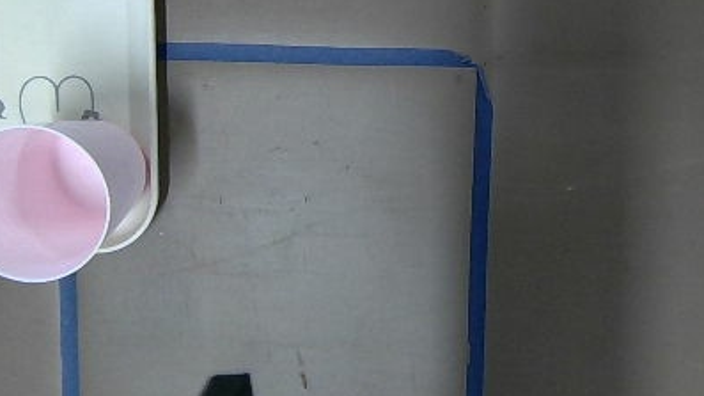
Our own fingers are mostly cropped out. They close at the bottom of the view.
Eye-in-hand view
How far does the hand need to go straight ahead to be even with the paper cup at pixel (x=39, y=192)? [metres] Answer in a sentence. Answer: The approach-axis offset between the TCP and the paper cup at pixel (x=39, y=192) is 0.286m.
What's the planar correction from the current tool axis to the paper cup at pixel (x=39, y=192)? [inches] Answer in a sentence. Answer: The alignment correction needed for the paper cup at pixel (x=39, y=192) in the gripper frame is 9.4in left and 1.1in down.
